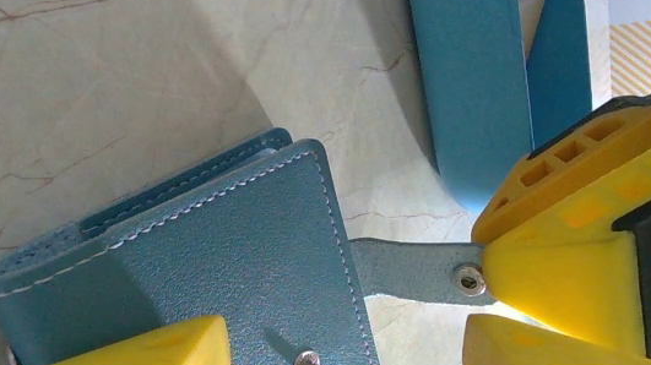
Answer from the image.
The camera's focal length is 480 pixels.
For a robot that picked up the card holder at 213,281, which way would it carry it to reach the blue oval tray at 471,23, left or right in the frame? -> Right.
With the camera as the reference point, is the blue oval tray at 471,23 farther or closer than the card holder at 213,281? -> Farther.
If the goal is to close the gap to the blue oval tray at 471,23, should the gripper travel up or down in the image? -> Up.
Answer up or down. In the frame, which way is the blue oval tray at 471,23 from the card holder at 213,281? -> Up.
